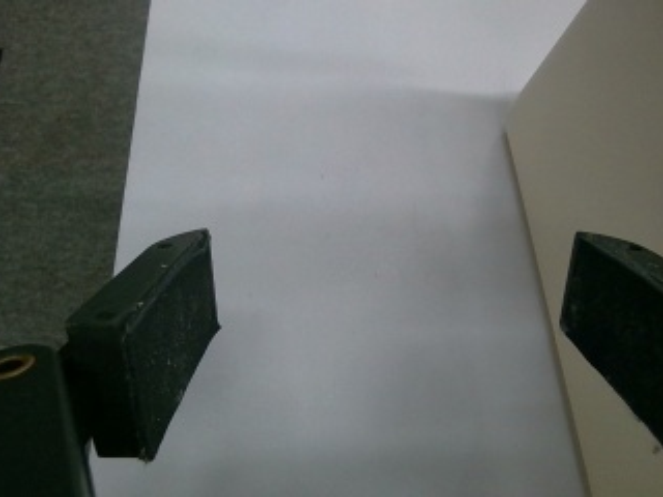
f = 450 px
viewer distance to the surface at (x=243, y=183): 14.4 centimeters.
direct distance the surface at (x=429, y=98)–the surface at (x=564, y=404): 11.4 centimeters.
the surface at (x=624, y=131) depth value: 10.8 centimeters.
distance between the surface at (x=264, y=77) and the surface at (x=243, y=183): 4.2 centimeters.
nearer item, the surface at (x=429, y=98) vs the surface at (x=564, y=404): The surface at (x=564, y=404).
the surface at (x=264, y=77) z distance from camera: 15.9 centimeters.
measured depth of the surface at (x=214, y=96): 15.3 centimeters.
